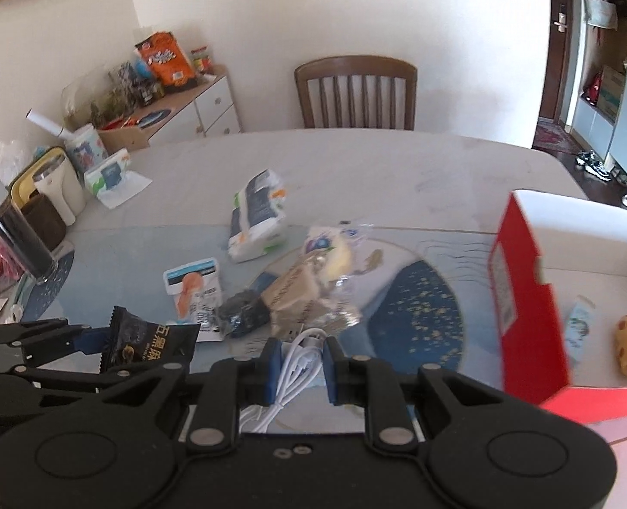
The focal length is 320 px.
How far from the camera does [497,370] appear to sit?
263mm

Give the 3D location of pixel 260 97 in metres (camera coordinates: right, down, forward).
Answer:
(-0.212, -0.649, 1.202)

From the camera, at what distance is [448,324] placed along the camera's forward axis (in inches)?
12.06

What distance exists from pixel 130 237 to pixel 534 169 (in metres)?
0.73

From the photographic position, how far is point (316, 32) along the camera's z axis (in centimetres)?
97.5

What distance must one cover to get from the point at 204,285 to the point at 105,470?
34.5 cm

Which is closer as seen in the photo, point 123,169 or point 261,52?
point 123,169

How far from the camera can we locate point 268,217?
369 millimetres

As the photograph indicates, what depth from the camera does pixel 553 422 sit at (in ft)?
0.16

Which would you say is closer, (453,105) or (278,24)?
(278,24)

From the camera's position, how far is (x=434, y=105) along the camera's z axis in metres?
1.11

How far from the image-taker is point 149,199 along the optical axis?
0.54 m

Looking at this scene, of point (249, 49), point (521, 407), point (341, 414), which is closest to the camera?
point (521, 407)

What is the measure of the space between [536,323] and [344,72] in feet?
3.63

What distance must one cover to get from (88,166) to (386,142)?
718mm

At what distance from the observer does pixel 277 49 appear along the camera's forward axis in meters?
1.04

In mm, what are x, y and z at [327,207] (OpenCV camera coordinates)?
(21, -67, 455)

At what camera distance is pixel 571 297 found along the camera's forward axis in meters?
0.30

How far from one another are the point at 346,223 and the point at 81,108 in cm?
89.6

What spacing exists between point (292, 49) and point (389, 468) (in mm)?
1287

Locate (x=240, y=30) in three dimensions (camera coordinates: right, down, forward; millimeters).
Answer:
(-267, -863, 990)

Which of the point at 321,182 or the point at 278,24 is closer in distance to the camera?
the point at 321,182

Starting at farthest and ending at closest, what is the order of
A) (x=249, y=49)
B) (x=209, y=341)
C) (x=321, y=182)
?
(x=249, y=49) → (x=321, y=182) → (x=209, y=341)
